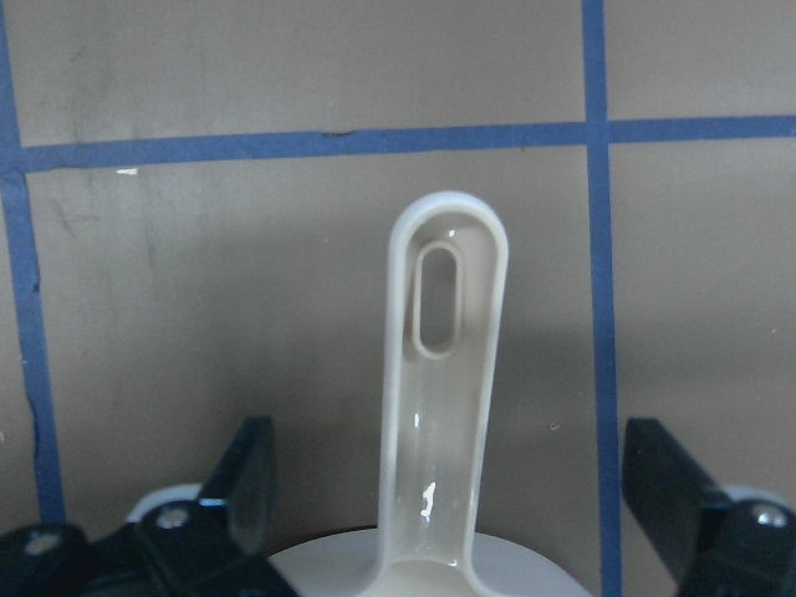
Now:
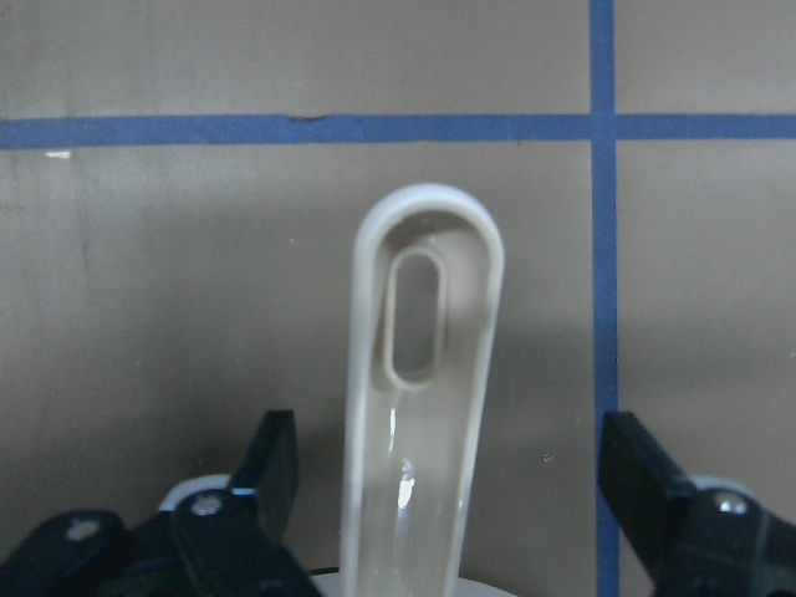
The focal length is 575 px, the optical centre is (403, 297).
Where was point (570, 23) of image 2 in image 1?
[565, 42]
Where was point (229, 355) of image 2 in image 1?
[275, 340]
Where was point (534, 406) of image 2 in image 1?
[542, 380]
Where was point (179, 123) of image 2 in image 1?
[228, 142]
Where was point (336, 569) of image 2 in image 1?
[375, 526]
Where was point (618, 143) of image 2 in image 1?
[611, 147]
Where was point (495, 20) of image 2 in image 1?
[499, 43]
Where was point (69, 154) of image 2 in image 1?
[135, 171]
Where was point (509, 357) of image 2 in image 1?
[519, 338]
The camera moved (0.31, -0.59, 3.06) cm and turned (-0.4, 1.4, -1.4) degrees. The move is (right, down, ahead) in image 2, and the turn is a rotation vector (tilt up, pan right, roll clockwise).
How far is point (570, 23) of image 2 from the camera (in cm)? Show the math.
Match in image 1: (565, 42)
Lens distortion: small
Without the rotation = (565, 42) rotated by (0.4, -1.4, 1.4) degrees = (557, 43)
Disparity in y = 43 - 23 = 20 px
Pixels from centre = 43 - 297 = -254 px
Depth = (focal length * move down - pixels from centre * move ahead) / disparity = (575 * (-0.59) - (-254) * 3.06) / 20 = (-339.25 - (-777.24)) / 20 = 437.99 / 20 = 21.9 cm
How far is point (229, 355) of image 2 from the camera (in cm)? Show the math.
Match in image 1: (275, 340)
Lens distortion: small
Without the rotation = (275, 340) rotated by (0.4, -1.4, 1.4) degrees = (259, 333)
Disparity in x = 259 - 229 = 30 px
Pixels from centre = 259 - 403 = -144 px
Depth = (focal length * move right - pixels from centre * move ahead) / disparity = (575 * 0.31 - (-144) * 3.06) / 30 = (178.25 - (-440.64)) / 30 = 618.89 / 30 = 20.6 cm
